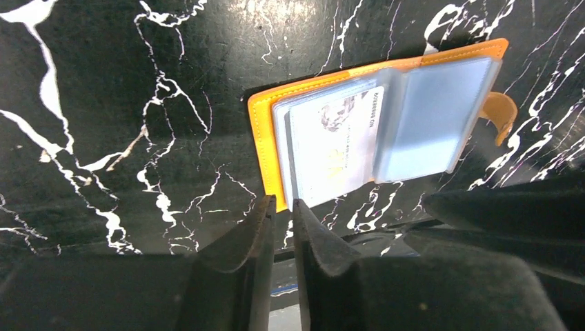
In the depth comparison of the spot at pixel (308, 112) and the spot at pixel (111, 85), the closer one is the spot at pixel (111, 85).
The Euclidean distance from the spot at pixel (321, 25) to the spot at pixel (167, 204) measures 6 inches.
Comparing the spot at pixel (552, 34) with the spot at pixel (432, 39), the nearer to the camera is the spot at pixel (432, 39).
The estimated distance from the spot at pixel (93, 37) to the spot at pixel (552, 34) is 10 inches.
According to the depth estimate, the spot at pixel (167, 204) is 8 inches from the camera.
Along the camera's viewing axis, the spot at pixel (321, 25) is 6 inches out.
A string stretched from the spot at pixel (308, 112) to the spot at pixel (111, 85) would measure 4 inches.
